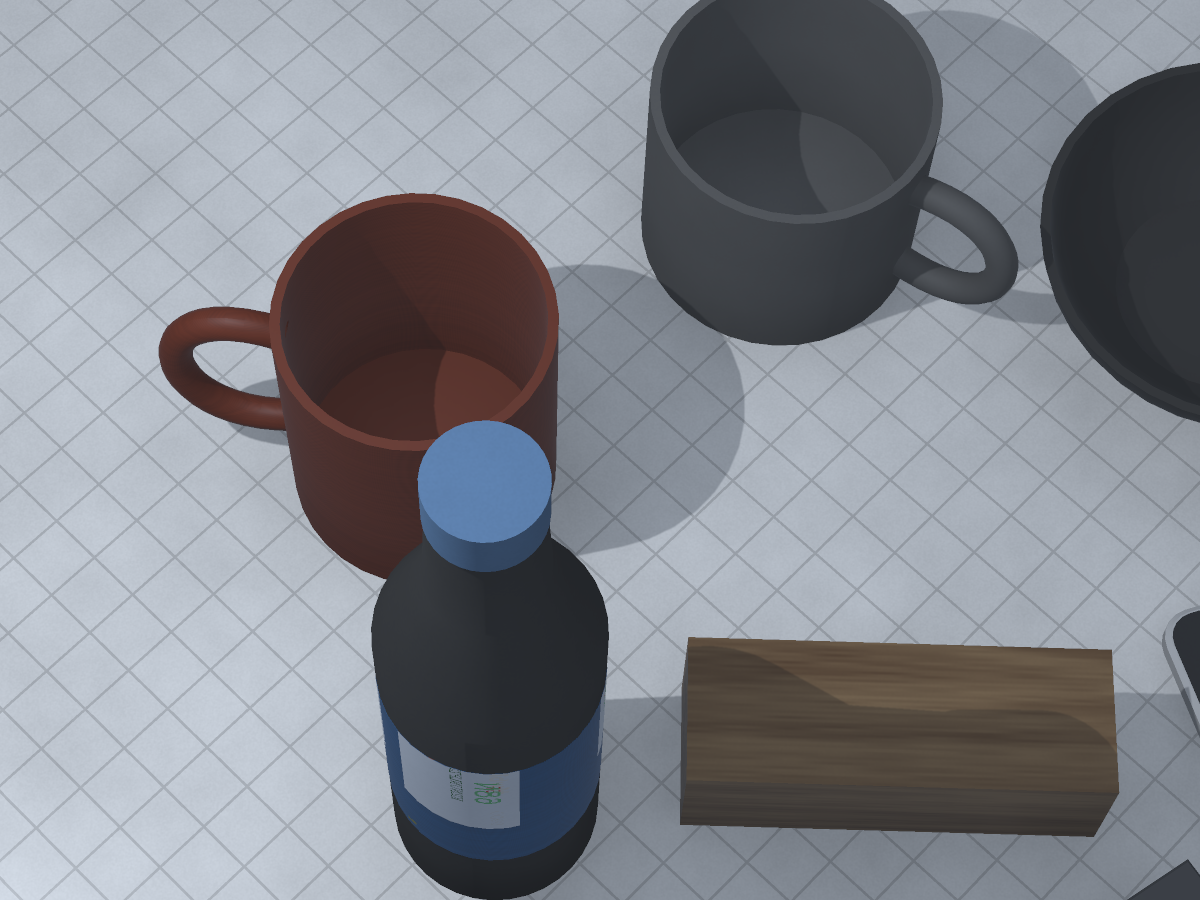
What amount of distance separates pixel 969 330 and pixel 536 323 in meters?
0.155

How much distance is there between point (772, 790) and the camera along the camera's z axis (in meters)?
0.840

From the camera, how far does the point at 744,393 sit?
93.0 centimetres

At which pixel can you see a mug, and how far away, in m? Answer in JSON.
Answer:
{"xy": [387, 359], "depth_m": 0.928}

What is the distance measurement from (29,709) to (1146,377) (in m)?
0.356

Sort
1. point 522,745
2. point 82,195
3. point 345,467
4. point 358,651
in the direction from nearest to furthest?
point 522,745 < point 345,467 < point 358,651 < point 82,195

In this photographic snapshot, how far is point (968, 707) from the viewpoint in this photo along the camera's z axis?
33.24 inches

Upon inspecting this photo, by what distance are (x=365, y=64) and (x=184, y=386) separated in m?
0.154

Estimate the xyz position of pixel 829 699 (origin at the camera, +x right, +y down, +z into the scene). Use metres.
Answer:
(0.065, 0.071, 0.845)

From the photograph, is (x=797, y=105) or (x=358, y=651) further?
(x=797, y=105)

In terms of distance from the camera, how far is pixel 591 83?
3.204 feet

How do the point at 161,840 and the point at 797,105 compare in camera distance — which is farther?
the point at 797,105

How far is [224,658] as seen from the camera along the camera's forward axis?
89.0 cm

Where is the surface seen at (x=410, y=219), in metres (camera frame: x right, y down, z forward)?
(-0.055, -0.066, 0.854)

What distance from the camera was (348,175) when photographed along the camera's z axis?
37.81 inches

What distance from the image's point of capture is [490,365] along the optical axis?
0.928 m

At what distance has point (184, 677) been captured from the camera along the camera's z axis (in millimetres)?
887

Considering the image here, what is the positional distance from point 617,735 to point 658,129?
0.592ft
